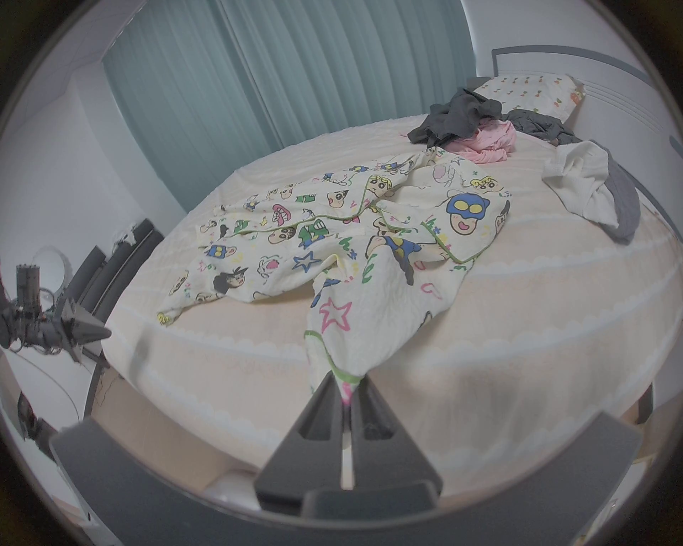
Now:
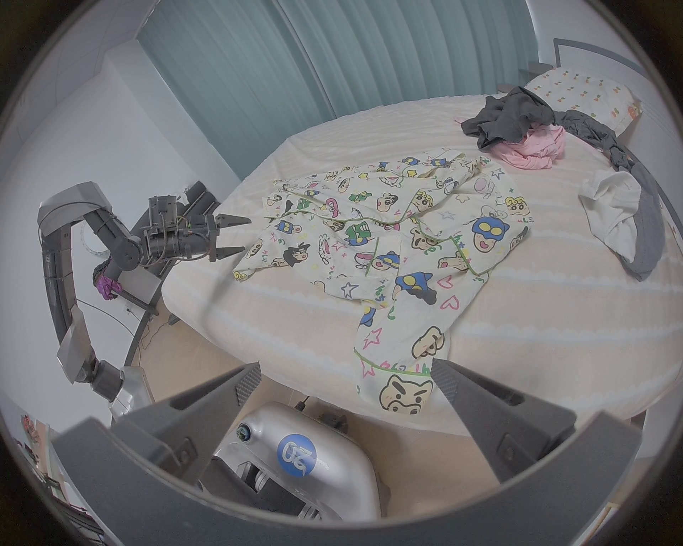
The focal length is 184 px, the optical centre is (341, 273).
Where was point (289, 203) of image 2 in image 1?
[224, 227]
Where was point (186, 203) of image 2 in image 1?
[133, 242]
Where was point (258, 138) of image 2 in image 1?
[207, 172]
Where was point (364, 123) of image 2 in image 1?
[310, 148]
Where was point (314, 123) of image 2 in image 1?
[263, 155]
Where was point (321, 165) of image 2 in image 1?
[264, 188]
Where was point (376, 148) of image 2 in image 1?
[322, 165]
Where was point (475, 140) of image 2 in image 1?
[424, 146]
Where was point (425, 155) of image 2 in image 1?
[374, 162]
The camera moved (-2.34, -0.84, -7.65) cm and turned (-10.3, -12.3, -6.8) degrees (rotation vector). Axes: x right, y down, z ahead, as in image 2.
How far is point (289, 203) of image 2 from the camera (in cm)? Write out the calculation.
Match in image 1: (224, 227)
Lens distortion: too large to triangulate
Depth ≈ 44.8 cm
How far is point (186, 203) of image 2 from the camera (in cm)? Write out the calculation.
Match in image 1: (133, 242)
Lens distortion: too large to triangulate
Depth ≈ 169.0 cm
